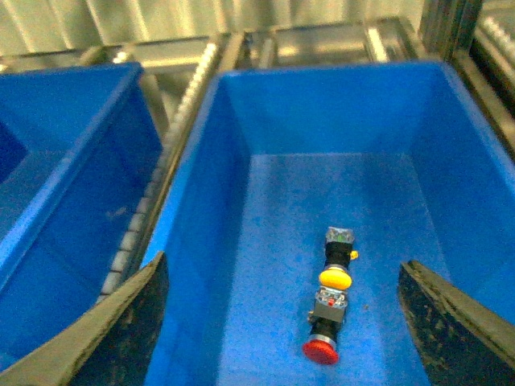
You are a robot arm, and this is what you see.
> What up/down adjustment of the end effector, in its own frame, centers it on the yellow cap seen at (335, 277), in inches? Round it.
down by 8 inches
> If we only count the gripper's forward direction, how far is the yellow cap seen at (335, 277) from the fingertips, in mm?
205 millimetres
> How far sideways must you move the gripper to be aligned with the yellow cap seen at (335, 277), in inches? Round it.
right by 3 inches
